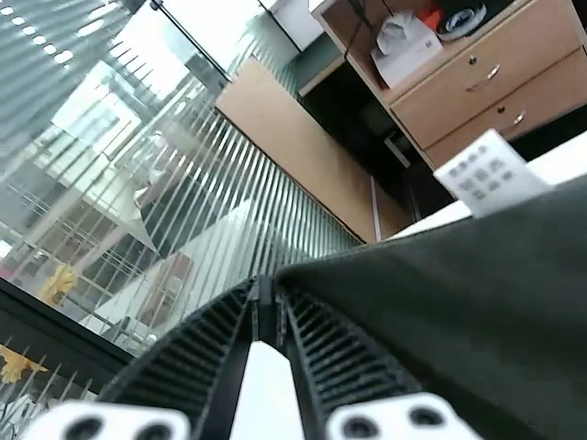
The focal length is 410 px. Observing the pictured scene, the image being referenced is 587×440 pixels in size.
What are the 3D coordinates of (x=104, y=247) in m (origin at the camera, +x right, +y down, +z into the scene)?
(-0.409, 0.058, 0.900)

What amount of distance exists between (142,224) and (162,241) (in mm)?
65

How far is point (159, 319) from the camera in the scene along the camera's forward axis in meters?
0.897

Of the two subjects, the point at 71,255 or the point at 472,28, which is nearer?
the point at 71,255

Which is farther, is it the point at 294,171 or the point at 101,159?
the point at 294,171

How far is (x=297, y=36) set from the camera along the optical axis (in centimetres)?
297.1

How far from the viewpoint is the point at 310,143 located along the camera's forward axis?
79.83 inches

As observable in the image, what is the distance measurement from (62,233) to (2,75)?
1.374 ft

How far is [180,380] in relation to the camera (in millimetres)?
85

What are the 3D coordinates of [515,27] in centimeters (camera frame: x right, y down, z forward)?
(79.4, -68.7, 148.4)

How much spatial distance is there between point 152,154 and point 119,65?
0.365 m

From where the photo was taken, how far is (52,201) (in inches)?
33.90

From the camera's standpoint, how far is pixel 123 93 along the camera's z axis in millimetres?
1279

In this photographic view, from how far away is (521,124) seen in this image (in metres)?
1.672

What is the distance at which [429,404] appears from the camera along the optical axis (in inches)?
2.93

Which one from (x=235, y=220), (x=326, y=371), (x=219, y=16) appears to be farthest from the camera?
(x=219, y=16)

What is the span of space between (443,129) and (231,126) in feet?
2.942

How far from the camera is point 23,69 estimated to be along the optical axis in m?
1.003

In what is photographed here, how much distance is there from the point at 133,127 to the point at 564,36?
150.2 centimetres

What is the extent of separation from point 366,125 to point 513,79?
101.5cm

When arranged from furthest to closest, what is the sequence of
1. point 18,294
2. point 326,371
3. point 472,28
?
point 472,28 > point 18,294 > point 326,371

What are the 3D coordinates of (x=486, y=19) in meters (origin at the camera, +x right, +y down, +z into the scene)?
(0.715, -0.741, 1.536)

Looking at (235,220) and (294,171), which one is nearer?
(235,220)
